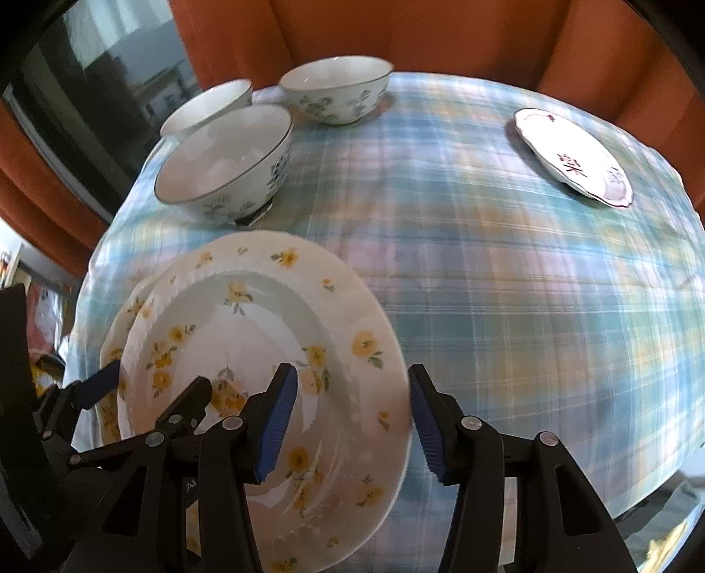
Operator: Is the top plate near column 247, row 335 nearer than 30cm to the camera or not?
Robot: Yes
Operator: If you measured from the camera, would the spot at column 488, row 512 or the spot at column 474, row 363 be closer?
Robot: The spot at column 488, row 512 is the nearer one.
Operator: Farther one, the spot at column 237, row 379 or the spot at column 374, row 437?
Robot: That's the spot at column 237, row 379.
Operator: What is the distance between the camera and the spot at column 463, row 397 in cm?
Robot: It's roughly 15.2cm from the lens.
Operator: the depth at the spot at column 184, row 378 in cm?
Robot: Depth: 14.1cm.
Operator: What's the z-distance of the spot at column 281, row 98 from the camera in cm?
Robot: About 32.0cm from the camera.
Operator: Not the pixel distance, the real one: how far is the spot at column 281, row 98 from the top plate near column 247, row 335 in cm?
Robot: About 38.1cm.
